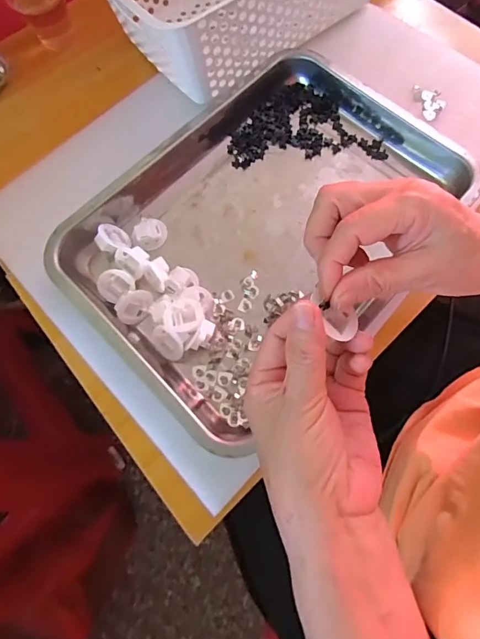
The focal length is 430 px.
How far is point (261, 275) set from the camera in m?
0.425

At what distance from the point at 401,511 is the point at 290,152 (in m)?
0.352

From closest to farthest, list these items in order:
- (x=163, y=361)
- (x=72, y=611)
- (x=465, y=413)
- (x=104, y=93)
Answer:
(x=465, y=413) → (x=163, y=361) → (x=104, y=93) → (x=72, y=611)

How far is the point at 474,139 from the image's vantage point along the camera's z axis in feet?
1.420

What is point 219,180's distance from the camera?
1.493ft

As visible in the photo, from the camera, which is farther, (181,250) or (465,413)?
(181,250)

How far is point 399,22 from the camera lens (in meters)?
0.486

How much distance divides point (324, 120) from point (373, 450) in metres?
0.357

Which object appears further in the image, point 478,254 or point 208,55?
point 208,55

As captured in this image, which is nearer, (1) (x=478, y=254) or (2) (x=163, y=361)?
(1) (x=478, y=254)

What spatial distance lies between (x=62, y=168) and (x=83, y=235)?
94mm

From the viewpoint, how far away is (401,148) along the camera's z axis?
16.82 inches

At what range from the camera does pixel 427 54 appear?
466 millimetres

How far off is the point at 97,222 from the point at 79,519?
61.9 cm

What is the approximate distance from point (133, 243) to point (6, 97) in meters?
0.300

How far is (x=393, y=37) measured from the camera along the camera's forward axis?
0.476 m

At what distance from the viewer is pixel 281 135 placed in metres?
0.456

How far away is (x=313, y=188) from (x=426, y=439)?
259mm

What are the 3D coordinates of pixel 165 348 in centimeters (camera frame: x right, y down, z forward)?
(-6.6, 2.0, 41.2)

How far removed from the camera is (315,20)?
0.459 m

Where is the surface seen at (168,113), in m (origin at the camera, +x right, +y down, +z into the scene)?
(-0.088, -0.255, 0.500)

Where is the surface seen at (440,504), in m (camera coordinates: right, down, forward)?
(0.140, 0.123, 0.319)

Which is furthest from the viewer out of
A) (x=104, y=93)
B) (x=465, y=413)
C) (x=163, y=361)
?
(x=104, y=93)
